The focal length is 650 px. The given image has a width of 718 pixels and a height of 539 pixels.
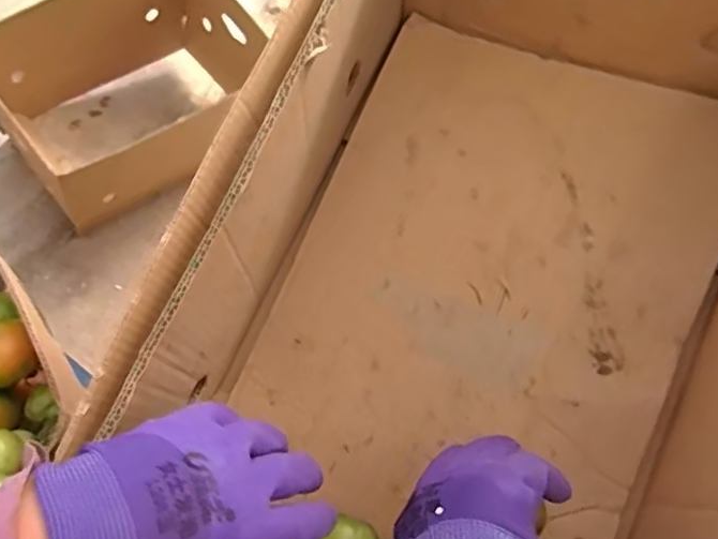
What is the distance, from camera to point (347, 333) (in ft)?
1.69

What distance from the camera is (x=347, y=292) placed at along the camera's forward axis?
0.52 meters

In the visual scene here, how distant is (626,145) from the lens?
0.53m

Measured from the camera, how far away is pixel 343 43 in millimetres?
433

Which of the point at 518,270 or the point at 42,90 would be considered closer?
the point at 518,270

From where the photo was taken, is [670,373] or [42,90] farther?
[42,90]

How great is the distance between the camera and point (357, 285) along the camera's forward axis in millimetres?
522

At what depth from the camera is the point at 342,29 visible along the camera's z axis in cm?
41.6

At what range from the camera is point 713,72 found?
51.7cm

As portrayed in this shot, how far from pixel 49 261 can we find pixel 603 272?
3.442 feet

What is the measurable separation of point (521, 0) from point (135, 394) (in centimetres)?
40.9

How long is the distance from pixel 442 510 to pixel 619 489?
181 millimetres

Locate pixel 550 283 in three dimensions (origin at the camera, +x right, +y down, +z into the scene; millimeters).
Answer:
(139, 11, 515)

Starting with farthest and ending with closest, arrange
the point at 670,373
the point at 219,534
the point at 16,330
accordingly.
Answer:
the point at 16,330 → the point at 670,373 → the point at 219,534

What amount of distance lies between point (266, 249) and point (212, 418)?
16.3cm

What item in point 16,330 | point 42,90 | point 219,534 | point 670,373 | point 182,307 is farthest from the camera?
point 42,90

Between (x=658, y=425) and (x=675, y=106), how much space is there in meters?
0.24

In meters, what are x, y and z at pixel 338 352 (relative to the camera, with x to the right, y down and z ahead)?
(-0.019, 0.065, 0.511)

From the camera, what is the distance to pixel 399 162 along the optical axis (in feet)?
1.76

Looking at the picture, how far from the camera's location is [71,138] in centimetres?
130.3

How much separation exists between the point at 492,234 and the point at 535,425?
14.7 centimetres

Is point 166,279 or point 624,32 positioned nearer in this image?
point 166,279

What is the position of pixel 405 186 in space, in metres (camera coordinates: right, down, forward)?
(0.034, -0.066, 0.535)
